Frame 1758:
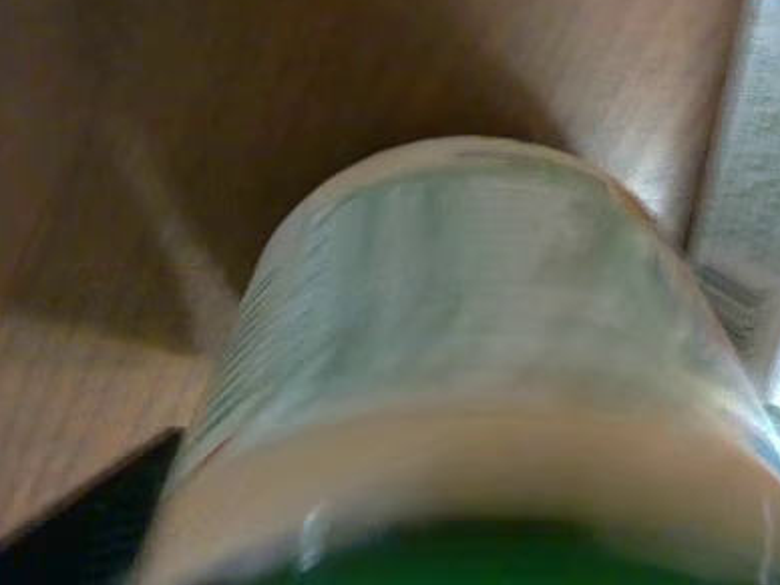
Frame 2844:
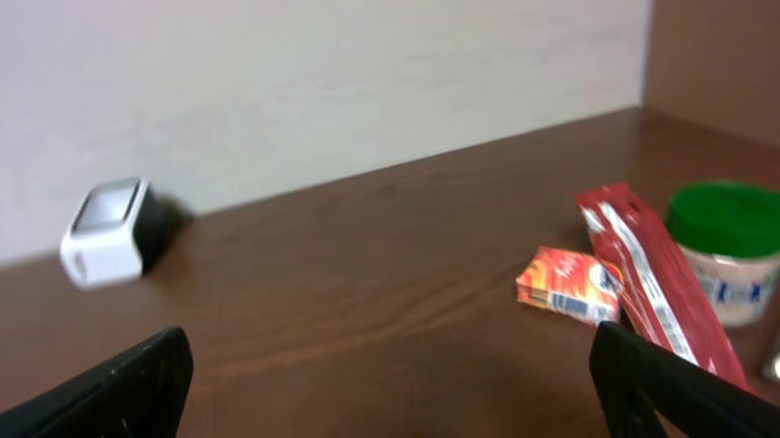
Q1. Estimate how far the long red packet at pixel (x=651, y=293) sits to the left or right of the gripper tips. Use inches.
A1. Right 7.0 inches

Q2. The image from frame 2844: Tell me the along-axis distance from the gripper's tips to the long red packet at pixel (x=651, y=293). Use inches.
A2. About 5.9 inches

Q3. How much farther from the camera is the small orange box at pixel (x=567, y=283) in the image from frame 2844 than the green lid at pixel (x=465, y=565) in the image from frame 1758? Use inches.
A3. 9.8 inches

